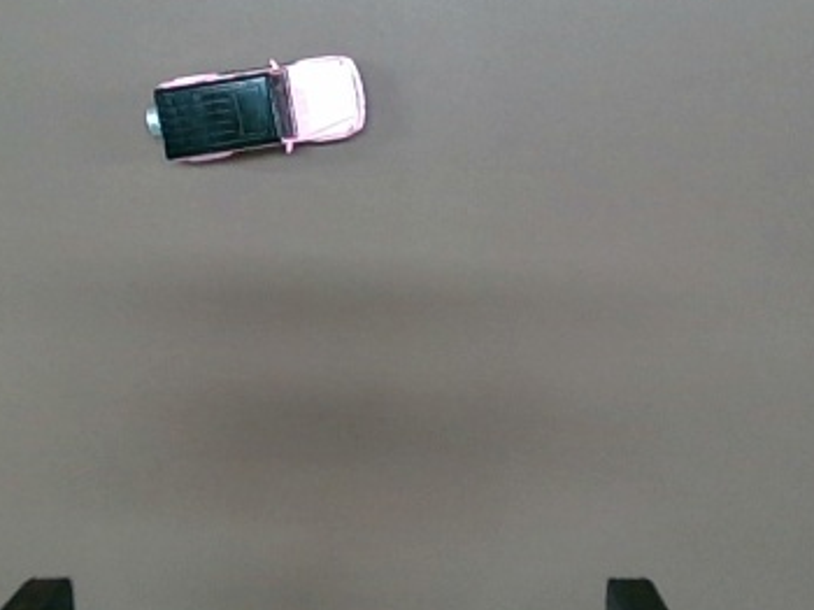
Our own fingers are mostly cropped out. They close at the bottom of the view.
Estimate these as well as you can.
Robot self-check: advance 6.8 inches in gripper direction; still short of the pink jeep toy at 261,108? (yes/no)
Yes.
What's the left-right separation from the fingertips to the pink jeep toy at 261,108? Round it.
Best guess: 0.07 metres left.
